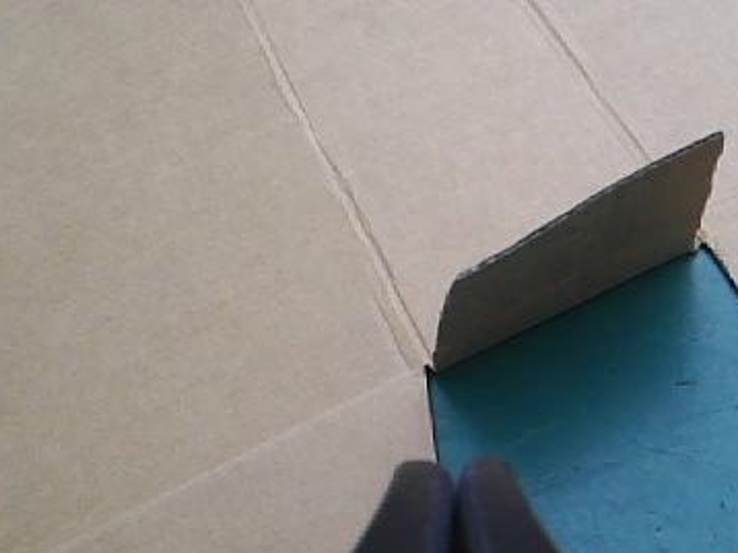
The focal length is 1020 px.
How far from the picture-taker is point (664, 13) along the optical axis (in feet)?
1.236

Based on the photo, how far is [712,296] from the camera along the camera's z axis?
0.321 meters

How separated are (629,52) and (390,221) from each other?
11.0 centimetres

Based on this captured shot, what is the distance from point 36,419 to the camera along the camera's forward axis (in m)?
0.351

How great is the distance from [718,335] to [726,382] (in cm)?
1.6

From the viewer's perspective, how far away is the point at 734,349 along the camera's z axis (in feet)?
1.019

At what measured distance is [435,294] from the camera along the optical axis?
34.1cm

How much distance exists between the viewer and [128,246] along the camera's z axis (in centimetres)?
37.8

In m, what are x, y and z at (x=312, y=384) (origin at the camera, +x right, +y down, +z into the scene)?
(-0.018, 0.035, 0.336)

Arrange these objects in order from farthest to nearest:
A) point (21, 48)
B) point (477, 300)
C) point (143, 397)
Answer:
1. point (21, 48)
2. point (143, 397)
3. point (477, 300)

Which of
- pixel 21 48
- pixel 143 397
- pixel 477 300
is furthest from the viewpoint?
pixel 21 48

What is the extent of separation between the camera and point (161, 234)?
37.7 centimetres

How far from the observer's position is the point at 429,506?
0.342 feet

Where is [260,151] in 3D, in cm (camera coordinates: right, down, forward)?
(-4.0, -4.7, 38.6)

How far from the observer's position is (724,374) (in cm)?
30.7

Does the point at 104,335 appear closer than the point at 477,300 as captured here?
No

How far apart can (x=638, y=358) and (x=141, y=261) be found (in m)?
0.179

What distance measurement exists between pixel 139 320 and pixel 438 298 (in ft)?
0.345

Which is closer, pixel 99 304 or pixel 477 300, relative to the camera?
pixel 477 300

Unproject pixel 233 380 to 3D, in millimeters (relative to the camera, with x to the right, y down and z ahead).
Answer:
(-45, 35, 342)

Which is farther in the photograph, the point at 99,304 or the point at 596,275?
the point at 99,304

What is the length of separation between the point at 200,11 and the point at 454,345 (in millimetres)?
201
